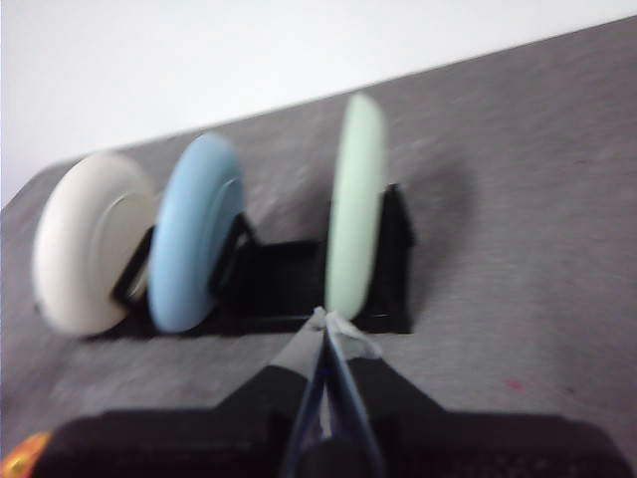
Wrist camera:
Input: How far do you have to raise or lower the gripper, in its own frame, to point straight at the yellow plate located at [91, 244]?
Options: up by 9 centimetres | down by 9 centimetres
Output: down by 9 centimetres
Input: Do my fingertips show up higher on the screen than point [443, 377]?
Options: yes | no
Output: yes
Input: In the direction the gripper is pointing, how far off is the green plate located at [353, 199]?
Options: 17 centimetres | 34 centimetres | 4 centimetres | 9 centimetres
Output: 17 centimetres
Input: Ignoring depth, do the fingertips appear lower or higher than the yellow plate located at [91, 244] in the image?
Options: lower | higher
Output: lower
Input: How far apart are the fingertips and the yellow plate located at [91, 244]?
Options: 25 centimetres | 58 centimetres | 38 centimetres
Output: 38 centimetres
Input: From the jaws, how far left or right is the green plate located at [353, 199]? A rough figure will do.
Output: Right by 2 centimetres
